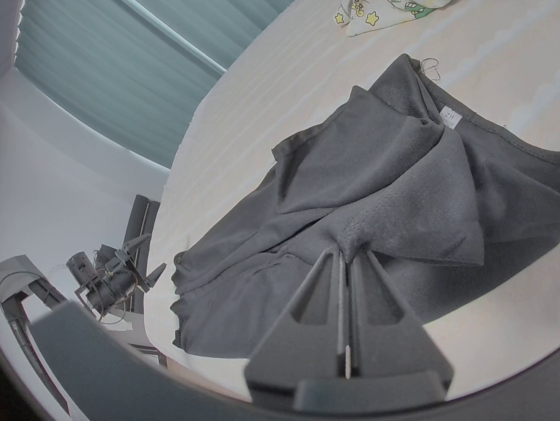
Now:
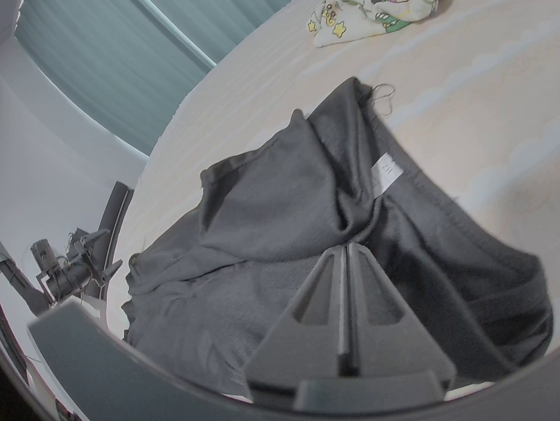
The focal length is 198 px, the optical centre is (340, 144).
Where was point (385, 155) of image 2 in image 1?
[445, 107]
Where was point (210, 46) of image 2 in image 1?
[216, 52]
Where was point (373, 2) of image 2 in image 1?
out of view
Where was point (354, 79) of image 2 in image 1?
[406, 55]
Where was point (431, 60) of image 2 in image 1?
[461, 37]
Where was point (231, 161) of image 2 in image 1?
[300, 135]
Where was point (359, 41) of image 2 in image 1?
[391, 27]
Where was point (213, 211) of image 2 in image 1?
[289, 181]
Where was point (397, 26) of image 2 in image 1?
[424, 12]
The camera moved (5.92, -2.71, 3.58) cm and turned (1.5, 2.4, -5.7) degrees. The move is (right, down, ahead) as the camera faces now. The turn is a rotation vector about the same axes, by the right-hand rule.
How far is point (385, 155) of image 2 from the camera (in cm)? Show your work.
In image 1: (445, 107)
Lens distortion: too large to triangulate
Estimated depth: about 13.2 cm
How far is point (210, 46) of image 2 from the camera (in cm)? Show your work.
In image 1: (216, 52)
Lens distortion: too large to triangulate
Estimated depth: about 127.6 cm
